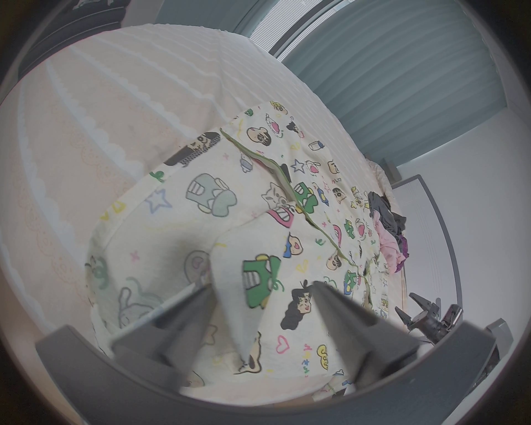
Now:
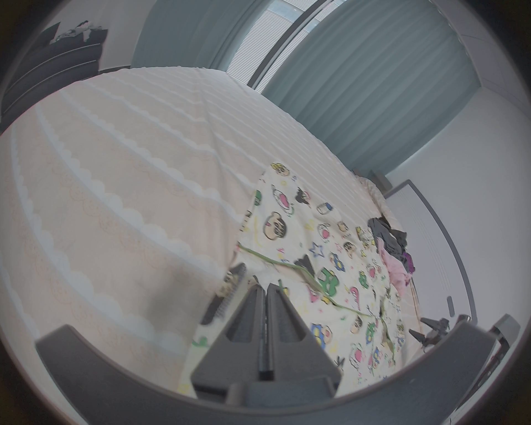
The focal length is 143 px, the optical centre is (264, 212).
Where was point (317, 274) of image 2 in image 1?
[293, 184]
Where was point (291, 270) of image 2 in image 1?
[266, 171]
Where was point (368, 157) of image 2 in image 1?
[382, 144]
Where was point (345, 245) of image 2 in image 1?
[334, 190]
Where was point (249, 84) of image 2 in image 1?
[268, 53]
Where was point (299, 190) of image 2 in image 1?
[292, 122]
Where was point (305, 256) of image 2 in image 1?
[284, 164]
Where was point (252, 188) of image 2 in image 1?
[246, 108]
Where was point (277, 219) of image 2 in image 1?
[263, 132]
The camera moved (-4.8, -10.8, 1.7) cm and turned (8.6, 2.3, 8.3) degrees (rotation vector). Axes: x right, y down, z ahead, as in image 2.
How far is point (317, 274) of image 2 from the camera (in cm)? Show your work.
Same point in image 1: (293, 184)
Lens distortion: small
Without the rotation = (293, 184) rotated by (-8.6, -2.3, -8.3) degrees = (284, 202)
Shift in y = 202 - 274 = -72 px
Pixels from centre = 202 - 212 = -10 px
Depth = (focal length * move down - pixels from centre * move ahead) / shift = (143 * (-10.8) - (-10) * 1.7) / (-72) = (-1544.4 - (-17)) / (-72) = -1527.4 / (-72) = 21.2 cm
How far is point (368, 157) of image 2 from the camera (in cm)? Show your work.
Same point in image 1: (382, 144)
Lens distortion: too large to triangulate
Depth ≈ 138.5 cm
